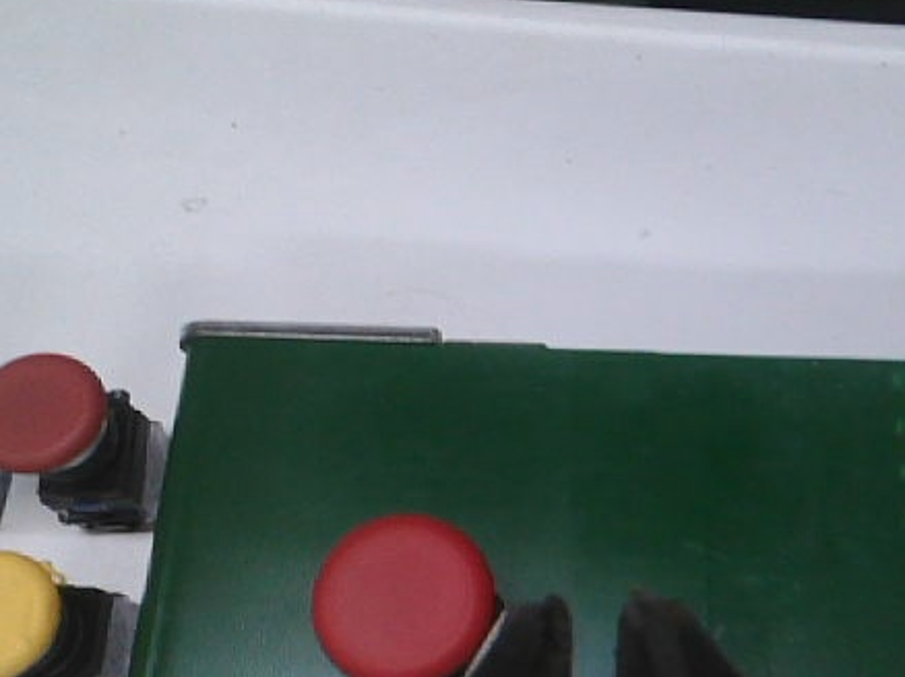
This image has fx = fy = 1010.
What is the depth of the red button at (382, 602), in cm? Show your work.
True size ≈ 4.4 cm
Endpoints: (313, 602), (494, 602)
Size in pixels = 494 - 313 = 181 px
Depth = focal length × true size / size in pixels = 1010 × 4.4 / 181 = 24.6 cm
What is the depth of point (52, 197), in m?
0.408
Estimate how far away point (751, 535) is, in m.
0.301
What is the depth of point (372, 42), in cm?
44.6
